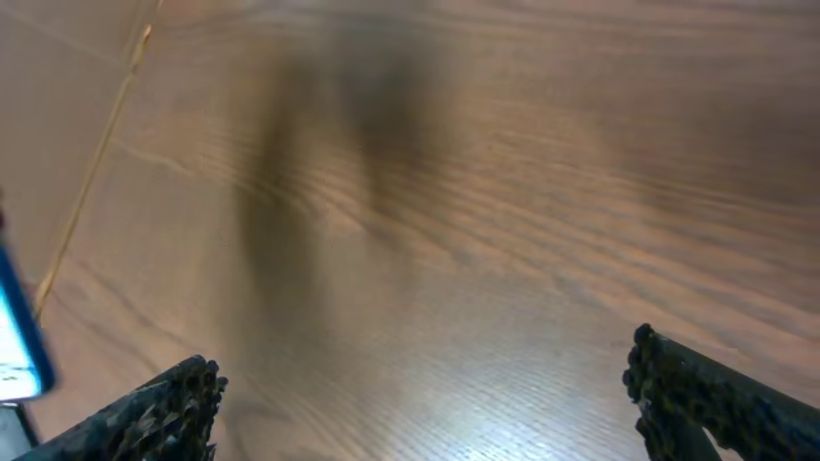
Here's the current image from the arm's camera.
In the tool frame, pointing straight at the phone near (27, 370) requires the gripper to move down.
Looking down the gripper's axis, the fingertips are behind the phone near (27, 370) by 5 cm.
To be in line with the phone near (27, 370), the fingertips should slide 14 cm left.
